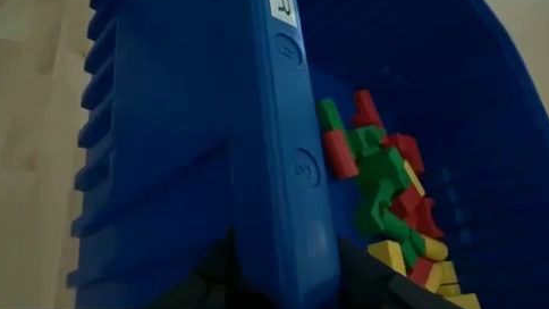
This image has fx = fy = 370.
closer one (the spot at (505, 305), the spot at (62, 166)) - the spot at (505, 305)
depth to the spot at (57, 256) - 40.8 centimetres
the spot at (537, 206) depth - 30.7 centimetres
farther item, the spot at (111, 19) vs the spot at (159, 232) - the spot at (111, 19)
the spot at (188, 297) camera distance - 6.0 centimetres
straight-line distance the spot at (57, 256) to the spot at (159, 232) - 37.3 centimetres
